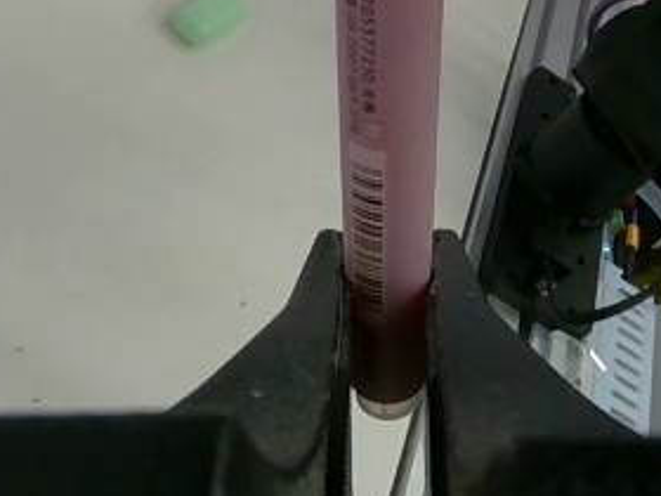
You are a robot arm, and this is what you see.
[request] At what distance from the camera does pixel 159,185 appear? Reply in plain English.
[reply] Pixel 159,185 sits 16.8 inches from the camera.
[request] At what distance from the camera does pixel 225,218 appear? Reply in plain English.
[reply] Pixel 225,218 sits 17.2 inches from the camera.
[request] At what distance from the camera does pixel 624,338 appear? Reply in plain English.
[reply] Pixel 624,338 sits 20.6 inches from the camera.
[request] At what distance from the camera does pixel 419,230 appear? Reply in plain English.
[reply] Pixel 419,230 sits 4.3 inches from the camera.
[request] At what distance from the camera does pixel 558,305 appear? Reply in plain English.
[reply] Pixel 558,305 sits 19.5 inches from the camera.
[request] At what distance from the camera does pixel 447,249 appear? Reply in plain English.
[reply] Pixel 447,249 sits 5.3 inches from the camera.
